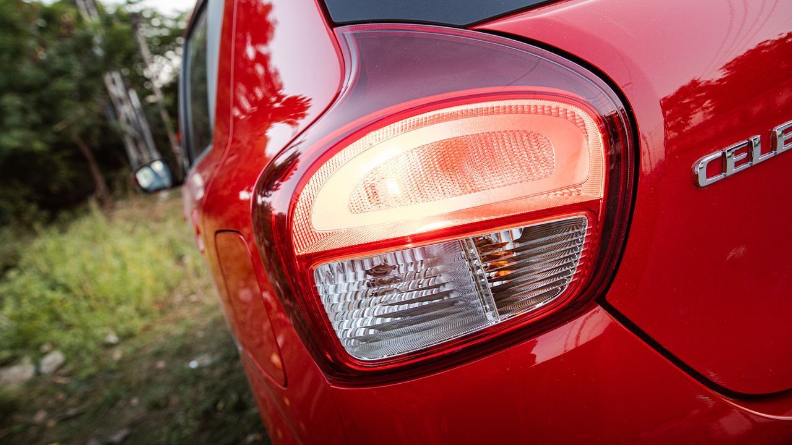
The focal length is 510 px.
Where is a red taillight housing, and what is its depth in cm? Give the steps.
Pixel: (446, 199)
Opposite edges: (288, 307), (611, 92)
Size in pixels = √((611 − 288)² + (307 − 92)²) = 388 px
True size ≈ 33.5 cm
Depth = focal length × true size ÷ size in pixels = 510 × 33.5 ÷ 388 = 44.0 cm
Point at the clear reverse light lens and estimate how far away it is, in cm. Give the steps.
Pixel: (447, 287)
Opposite edges: (328, 316), (582, 252)
Size in pixels = √((582 − 328)² + (316 − 252)²) = 262 px
True size ≈ 23.2 cm
Depth = focal length × true size ÷ size in pixels = 510 × 23.2 ÷ 262 = 45.2 cm
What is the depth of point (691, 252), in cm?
44.2
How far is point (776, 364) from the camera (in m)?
0.484
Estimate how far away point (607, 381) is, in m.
0.444
